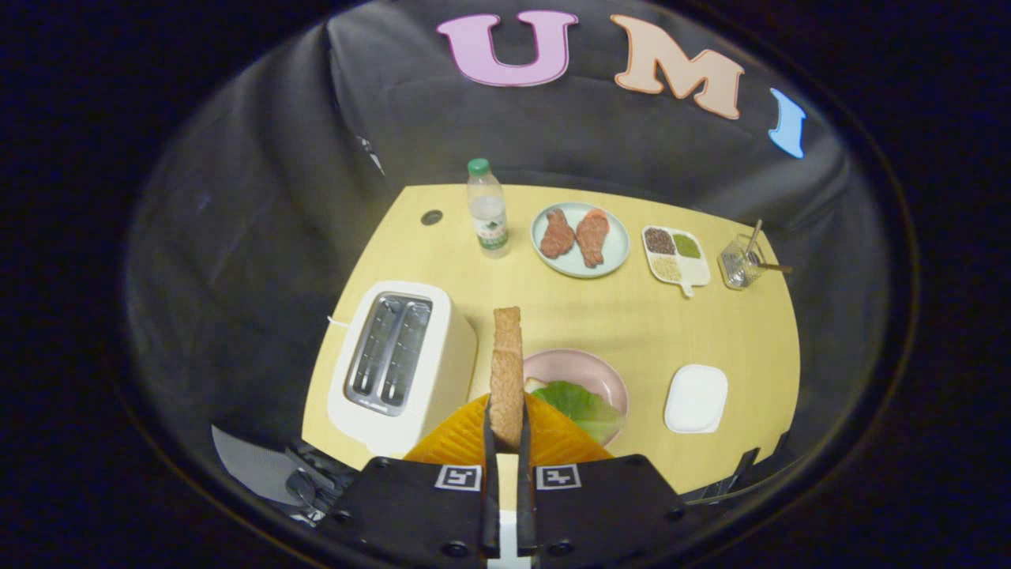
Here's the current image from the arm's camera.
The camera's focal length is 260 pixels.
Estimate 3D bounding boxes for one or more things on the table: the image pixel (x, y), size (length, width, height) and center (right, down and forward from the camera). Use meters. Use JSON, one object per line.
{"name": "light blue plate", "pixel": [615, 248], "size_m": [0.216, 0.204, 0.025], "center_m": [0.156, -0.120, 0.522]}

